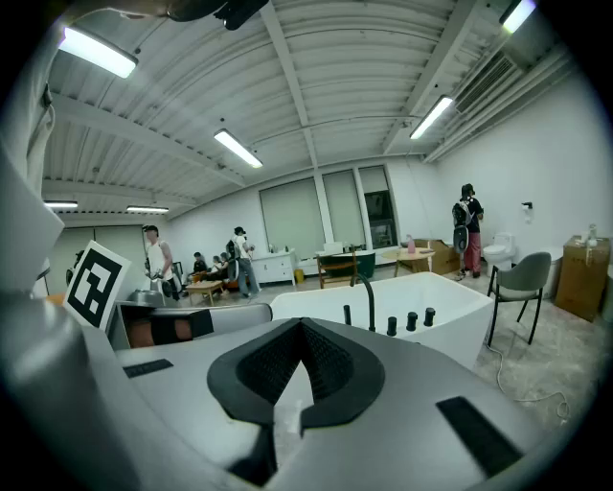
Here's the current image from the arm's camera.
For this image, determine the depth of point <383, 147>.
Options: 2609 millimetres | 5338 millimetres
2609 millimetres
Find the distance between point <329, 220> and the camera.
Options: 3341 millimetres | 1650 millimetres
3341 millimetres
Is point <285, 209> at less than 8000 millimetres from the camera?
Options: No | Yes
Yes
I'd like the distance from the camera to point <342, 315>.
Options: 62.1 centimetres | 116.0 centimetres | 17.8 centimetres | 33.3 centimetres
116.0 centimetres
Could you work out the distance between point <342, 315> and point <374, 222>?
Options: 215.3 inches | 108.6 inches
108.6 inches
